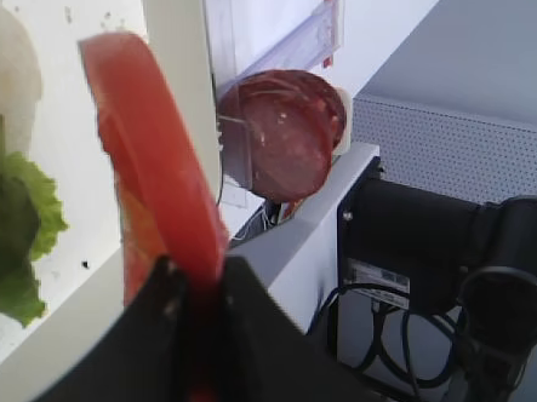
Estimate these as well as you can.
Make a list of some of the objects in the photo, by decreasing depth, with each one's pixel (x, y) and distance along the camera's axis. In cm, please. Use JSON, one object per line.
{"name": "salami slice", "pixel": [295, 120], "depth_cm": 26.1}
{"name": "green lettuce leaf", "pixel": [41, 189], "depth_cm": 17.2}

